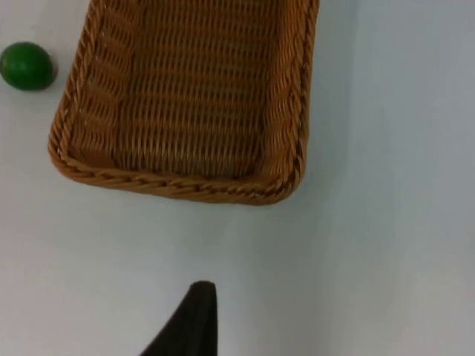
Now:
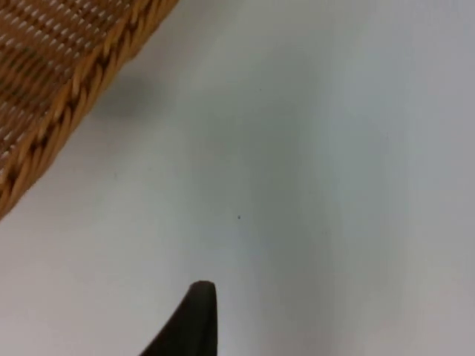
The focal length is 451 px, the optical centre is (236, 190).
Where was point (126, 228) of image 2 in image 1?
[124, 213]
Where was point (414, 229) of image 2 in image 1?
[401, 214]
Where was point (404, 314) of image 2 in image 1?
[392, 295]
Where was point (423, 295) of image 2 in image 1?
[410, 277]
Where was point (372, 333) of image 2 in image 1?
[361, 313]
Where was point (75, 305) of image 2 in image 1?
[74, 288]
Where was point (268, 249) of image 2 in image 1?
[261, 234]
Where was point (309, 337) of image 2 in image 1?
[300, 318]
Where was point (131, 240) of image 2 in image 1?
[129, 225]
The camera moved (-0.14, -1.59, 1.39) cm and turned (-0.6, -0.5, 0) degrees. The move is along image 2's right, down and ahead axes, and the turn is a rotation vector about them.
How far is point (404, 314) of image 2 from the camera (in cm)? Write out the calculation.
Same point in image 1: (392, 295)
Lens distortion: small
Without the rotation = (392, 295) rotated by (0.6, 0.5, 0) degrees = (396, 290)
Shift in y = 290 − 314 = -24 px
Pixels from centre = 290 − 190 = 100 px
Depth = (focal length × move down − pixels from centre × move ahead) ÷ shift = (451 × (-1.59) − 100 × 1.39) ÷ (-24) = (-717.09 − 139) ÷ (-24) = -856.09 ÷ (-24) = 35.7 cm
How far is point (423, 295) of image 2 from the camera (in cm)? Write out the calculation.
Same point in image 1: (410, 277)
Lens distortion: small
Without the rotation = (410, 277) rotated by (0.6, 0.5, 0) degrees = (414, 272)
Shift in y = 272 − 295 = -23 px
Pixels from centre = 272 − 190 = 82 px
Depth = (focal length × move down − pixels from centre × move ahead) ÷ shift = (451 × (-1.59) − 82 × 1.39) ÷ (-23) = (-717.09 − 113.98) ÷ (-23) = -831.07 ÷ (-23) = 36.1 cm
